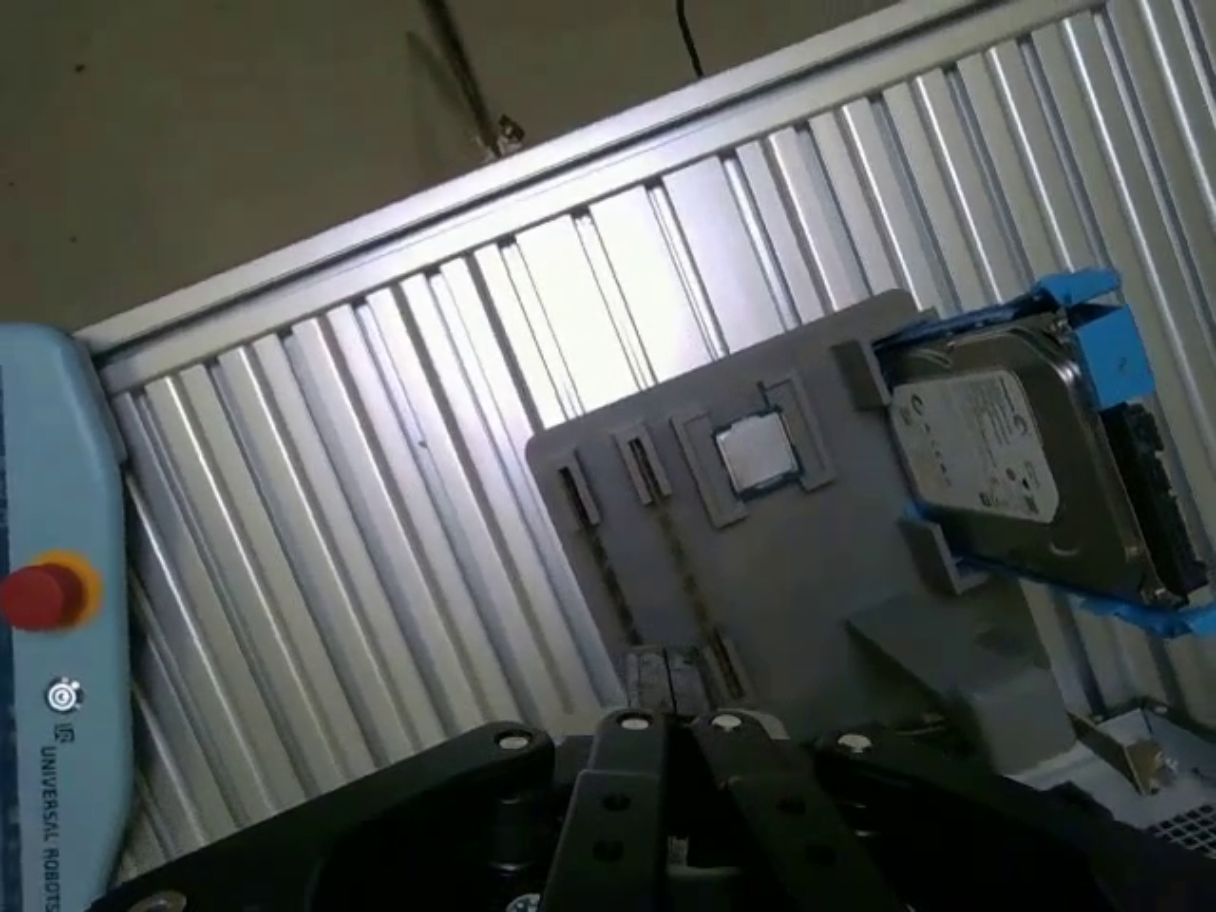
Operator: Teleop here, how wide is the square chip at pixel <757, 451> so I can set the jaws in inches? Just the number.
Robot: 1.3
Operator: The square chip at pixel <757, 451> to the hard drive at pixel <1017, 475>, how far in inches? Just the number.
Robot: 4.6
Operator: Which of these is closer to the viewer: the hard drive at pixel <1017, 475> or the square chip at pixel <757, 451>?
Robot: hard drive
